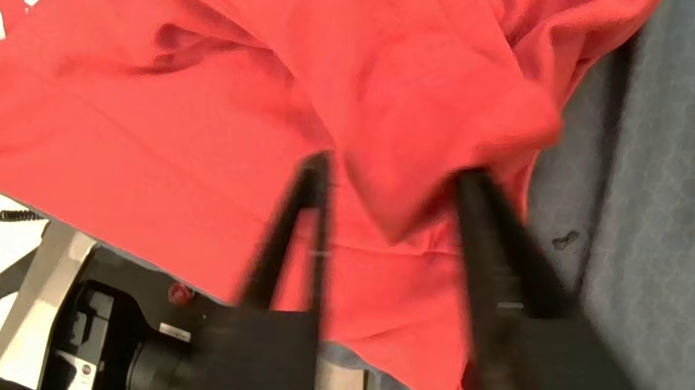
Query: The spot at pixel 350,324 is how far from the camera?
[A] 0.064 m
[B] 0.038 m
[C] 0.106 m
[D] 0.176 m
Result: [D] 0.176 m
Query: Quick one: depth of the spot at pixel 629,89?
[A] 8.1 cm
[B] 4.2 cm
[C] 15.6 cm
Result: [C] 15.6 cm
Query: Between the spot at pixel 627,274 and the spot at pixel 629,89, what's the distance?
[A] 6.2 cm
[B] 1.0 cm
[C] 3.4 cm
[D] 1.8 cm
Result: [A] 6.2 cm
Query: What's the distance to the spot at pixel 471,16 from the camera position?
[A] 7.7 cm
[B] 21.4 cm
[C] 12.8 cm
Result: [C] 12.8 cm
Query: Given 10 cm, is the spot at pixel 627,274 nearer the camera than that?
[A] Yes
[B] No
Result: [B] No
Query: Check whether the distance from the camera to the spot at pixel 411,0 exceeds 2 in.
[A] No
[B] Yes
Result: [B] Yes
